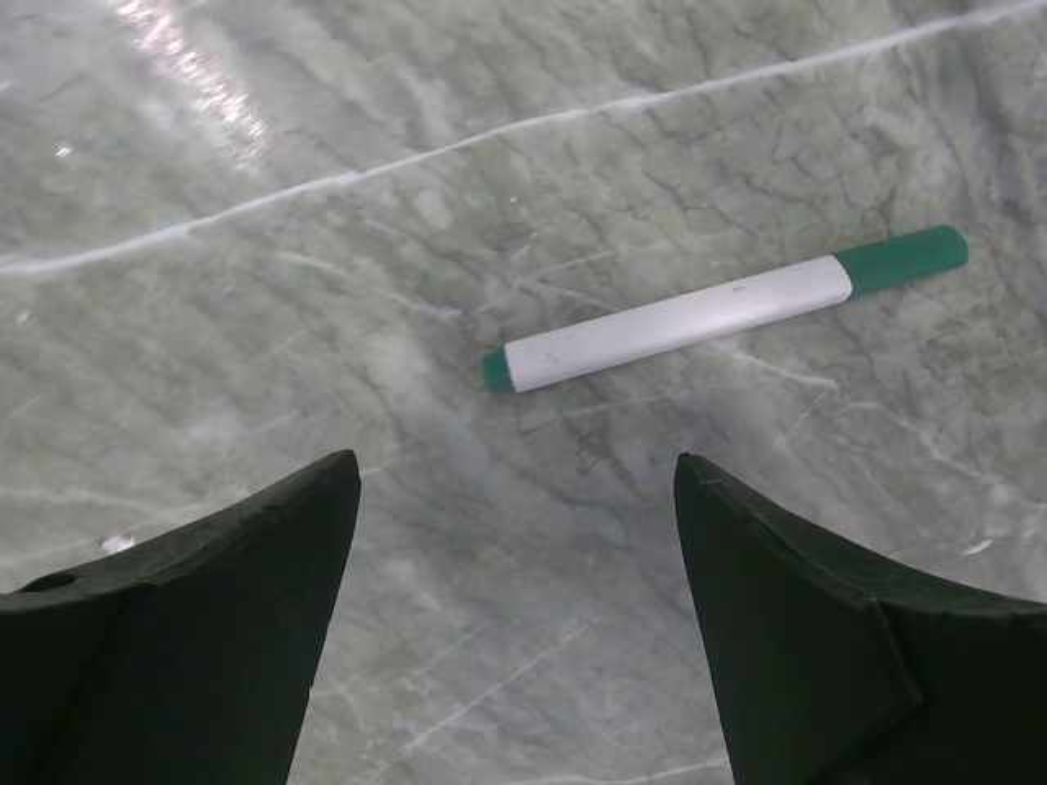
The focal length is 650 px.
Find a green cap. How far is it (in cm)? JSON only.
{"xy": [910, 257], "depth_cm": 16.0}
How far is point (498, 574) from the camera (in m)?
0.197
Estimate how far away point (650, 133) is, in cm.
15.0
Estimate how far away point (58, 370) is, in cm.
16.3
